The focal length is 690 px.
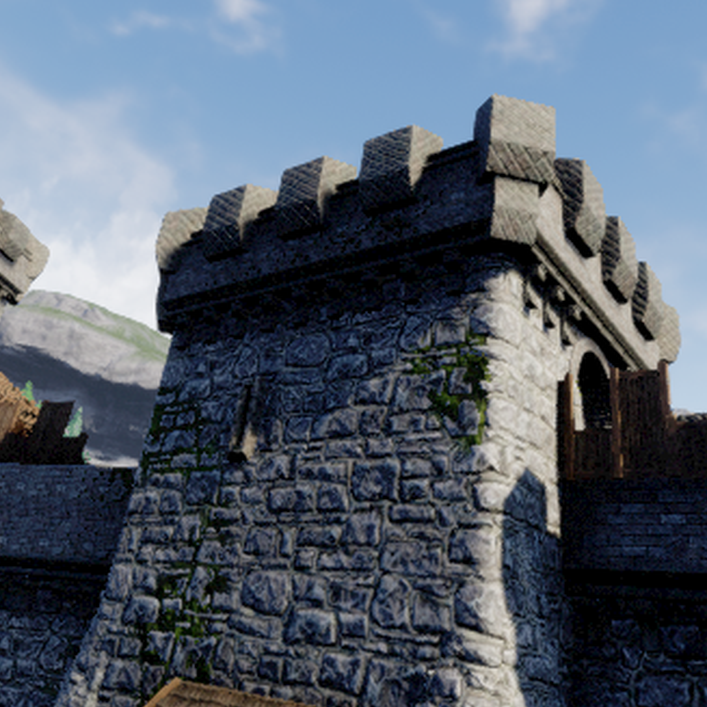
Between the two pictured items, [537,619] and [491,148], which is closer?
[537,619]

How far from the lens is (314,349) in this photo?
15.4 metres

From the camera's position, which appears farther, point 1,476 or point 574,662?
point 1,476

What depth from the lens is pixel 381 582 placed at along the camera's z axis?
12281 millimetres

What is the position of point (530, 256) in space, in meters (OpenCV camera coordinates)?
(3.54, -1.95, 13.41)

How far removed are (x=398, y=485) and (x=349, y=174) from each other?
8050 millimetres

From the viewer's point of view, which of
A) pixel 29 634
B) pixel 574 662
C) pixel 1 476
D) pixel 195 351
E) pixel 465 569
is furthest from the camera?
pixel 1 476

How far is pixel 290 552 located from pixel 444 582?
11.2ft

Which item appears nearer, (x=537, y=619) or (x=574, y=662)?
(x=537, y=619)

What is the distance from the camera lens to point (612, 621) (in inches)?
507

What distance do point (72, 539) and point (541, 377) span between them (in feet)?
44.7

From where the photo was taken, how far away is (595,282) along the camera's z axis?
16132 millimetres

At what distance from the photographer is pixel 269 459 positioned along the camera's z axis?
1499cm

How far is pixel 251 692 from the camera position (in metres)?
13.1

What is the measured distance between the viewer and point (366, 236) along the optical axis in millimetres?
15042

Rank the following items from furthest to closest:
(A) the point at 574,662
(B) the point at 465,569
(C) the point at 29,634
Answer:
(C) the point at 29,634 > (A) the point at 574,662 > (B) the point at 465,569

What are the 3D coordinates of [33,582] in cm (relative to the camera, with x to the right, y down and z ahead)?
(-866, 616, 2000)

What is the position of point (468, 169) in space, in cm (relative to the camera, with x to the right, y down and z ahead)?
(241, -384, 1397)

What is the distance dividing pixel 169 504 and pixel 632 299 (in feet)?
42.6

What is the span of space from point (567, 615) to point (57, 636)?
13.5 metres

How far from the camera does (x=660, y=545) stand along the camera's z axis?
12364 mm

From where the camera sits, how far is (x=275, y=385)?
51.6ft

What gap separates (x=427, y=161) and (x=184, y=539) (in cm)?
979
